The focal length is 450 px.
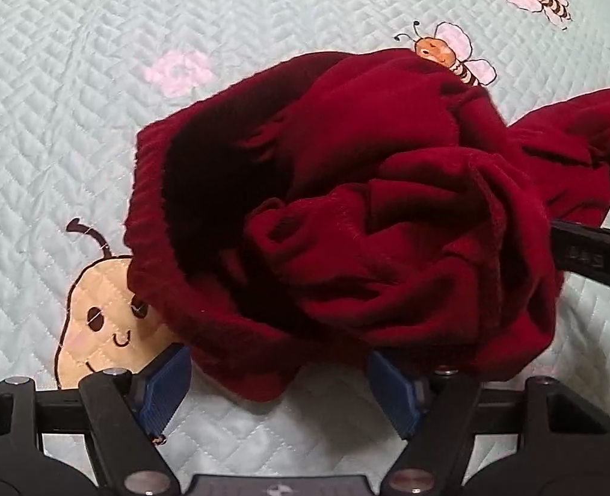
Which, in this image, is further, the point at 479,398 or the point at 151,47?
the point at 151,47

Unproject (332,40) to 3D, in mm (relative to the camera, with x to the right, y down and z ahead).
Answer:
(25, -178, 356)

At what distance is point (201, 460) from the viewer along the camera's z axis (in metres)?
0.20

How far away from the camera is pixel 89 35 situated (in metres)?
0.31

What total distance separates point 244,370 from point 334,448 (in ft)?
0.24

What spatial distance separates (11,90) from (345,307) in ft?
1.00

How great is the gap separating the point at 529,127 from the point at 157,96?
0.30 meters

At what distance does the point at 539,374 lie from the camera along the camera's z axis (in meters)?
0.25

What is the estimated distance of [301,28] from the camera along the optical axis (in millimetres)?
357

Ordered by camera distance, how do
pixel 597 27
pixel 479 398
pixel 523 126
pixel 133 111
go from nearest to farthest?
pixel 479 398
pixel 133 111
pixel 523 126
pixel 597 27

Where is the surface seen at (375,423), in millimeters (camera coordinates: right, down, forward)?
(38, 92, 223)

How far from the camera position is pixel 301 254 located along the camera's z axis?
0.15 metres

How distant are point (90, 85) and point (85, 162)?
73mm

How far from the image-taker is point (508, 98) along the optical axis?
1.225 ft

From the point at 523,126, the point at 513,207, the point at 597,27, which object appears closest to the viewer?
the point at 513,207

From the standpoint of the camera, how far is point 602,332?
0.904 ft

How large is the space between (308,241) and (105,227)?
5.94 inches

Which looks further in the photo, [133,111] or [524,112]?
[524,112]

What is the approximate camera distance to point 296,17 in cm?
36.4

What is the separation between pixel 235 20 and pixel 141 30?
81 millimetres

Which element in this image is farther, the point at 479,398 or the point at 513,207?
the point at 513,207

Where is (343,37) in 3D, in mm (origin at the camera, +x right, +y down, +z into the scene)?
(36, -184, 362)

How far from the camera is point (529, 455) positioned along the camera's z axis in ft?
0.21
